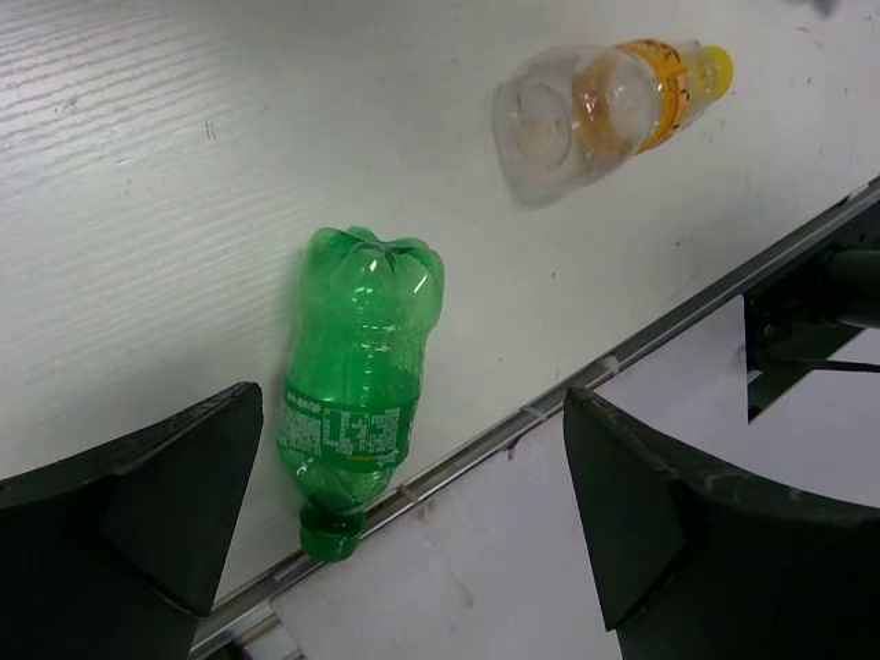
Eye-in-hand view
<question>how much left or right till im lined up with the bottle located at (371, 294)
[mm] Reply in plain English.</question>
<answer>Just about 18 millimetres to the left.</answer>
<question>Would moving the gripper 40 millimetres in its pointing direction leave it still before the bottle located at (371, 294)?</question>
<answer>yes</answer>
